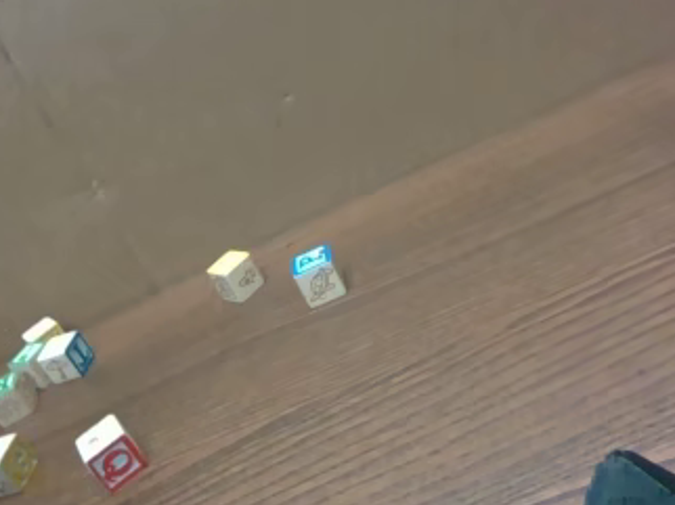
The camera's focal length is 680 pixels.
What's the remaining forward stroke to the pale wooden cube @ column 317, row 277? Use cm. 36.4
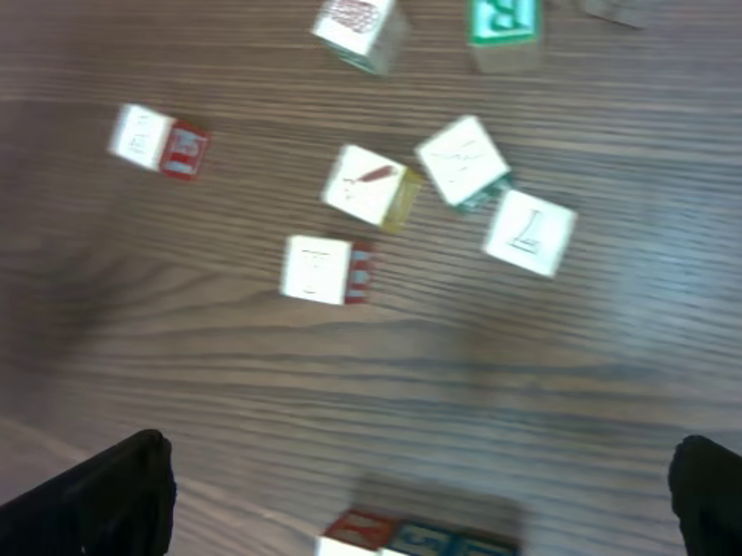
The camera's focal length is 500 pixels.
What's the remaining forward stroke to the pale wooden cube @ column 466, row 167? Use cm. 14.6
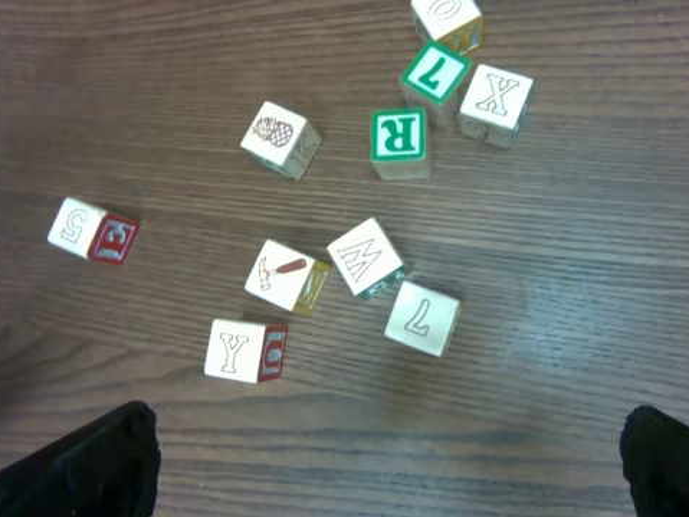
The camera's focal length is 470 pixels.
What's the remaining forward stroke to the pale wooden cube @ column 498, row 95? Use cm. 18.3
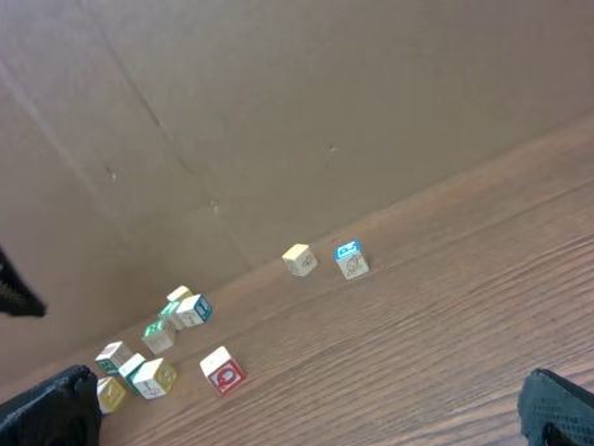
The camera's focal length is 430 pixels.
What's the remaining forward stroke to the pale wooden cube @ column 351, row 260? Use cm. 36.4
